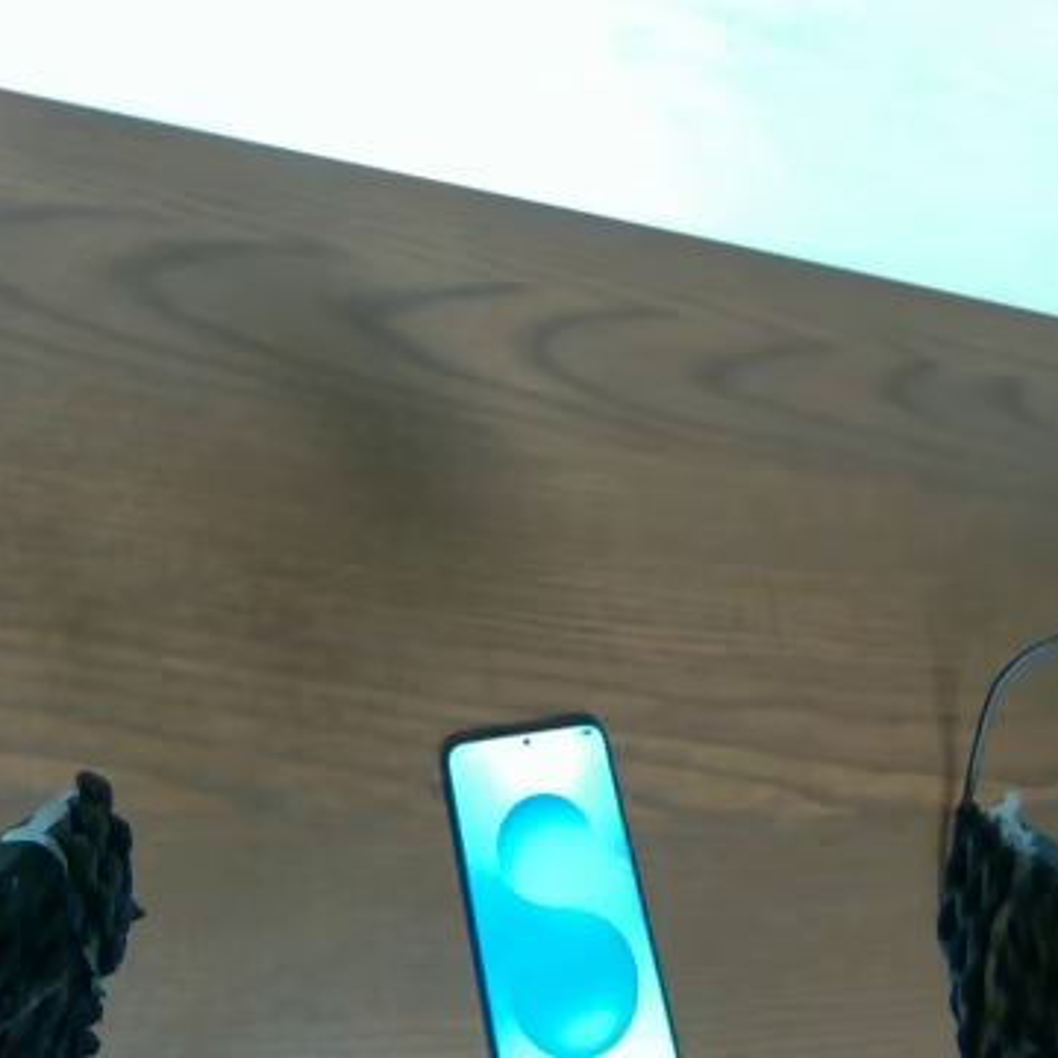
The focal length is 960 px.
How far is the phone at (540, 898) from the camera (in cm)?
41.4
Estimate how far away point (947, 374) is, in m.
0.628
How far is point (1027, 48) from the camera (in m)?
0.493
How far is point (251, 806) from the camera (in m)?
0.376
